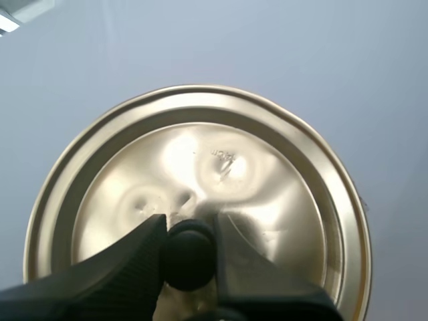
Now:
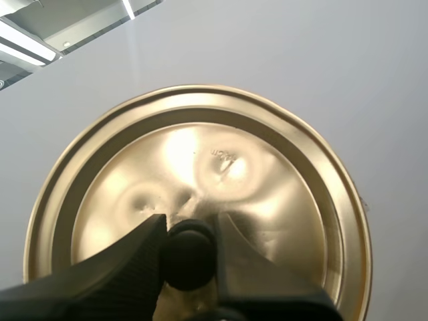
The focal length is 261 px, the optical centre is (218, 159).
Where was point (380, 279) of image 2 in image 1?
hidden
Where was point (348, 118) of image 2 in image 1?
[325, 83]
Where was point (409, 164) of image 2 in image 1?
[384, 130]
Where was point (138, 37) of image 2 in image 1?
out of view
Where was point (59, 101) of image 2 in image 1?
[12, 64]
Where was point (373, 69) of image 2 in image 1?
[352, 31]
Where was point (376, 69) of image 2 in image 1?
[355, 31]
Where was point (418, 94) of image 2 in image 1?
[395, 58]
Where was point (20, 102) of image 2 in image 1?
out of view
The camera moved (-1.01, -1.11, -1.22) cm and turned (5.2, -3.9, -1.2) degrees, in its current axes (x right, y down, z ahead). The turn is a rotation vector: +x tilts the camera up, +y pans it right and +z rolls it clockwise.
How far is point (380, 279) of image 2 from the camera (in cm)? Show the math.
In image 1: hidden, so can't triangulate
Depth by eye ≈ 41.1 cm
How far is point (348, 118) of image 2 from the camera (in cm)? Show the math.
In image 1: (325, 83)
Lens distortion: small
Corrected for the turn = (325, 83) rotated by (-5.2, 3.9, 1.2) degrees = (345, 109)
Disparity in y = 109 − 118 = -9 px, too small to triangulate
Depth by eye ≈ 35.6 cm
